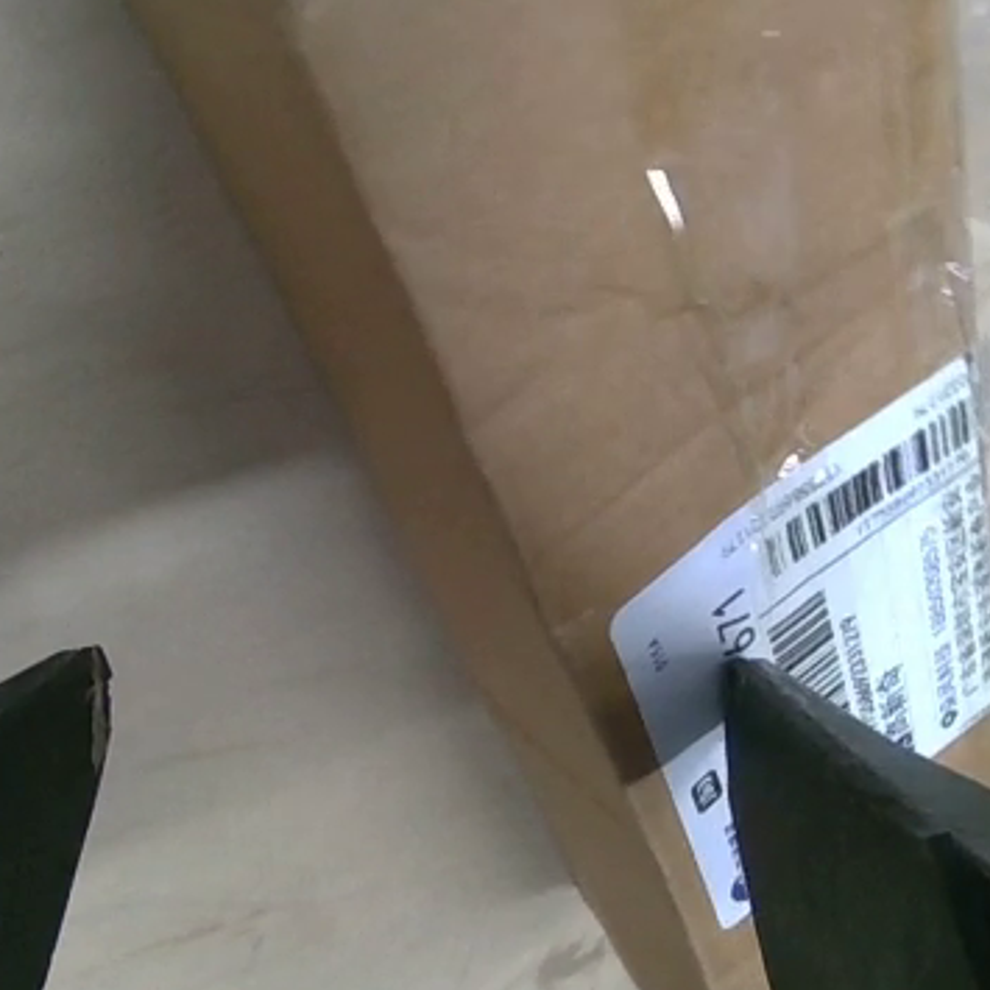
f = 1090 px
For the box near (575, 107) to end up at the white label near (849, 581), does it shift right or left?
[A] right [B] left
A
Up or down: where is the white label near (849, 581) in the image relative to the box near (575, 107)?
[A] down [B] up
A
